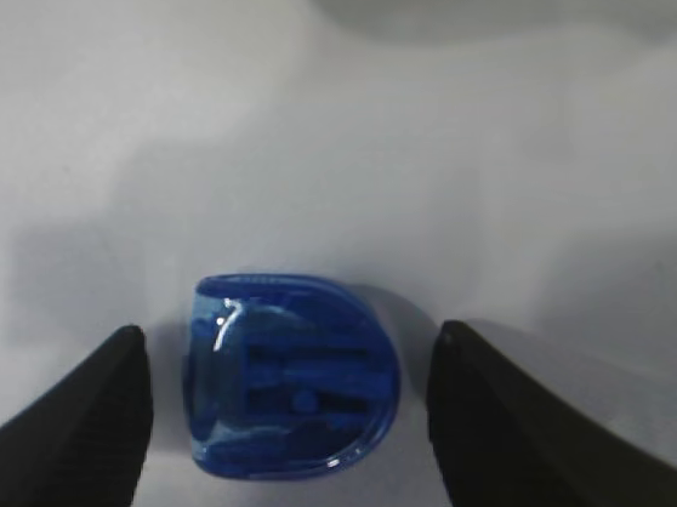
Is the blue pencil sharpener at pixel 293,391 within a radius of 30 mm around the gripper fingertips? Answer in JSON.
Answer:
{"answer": true}
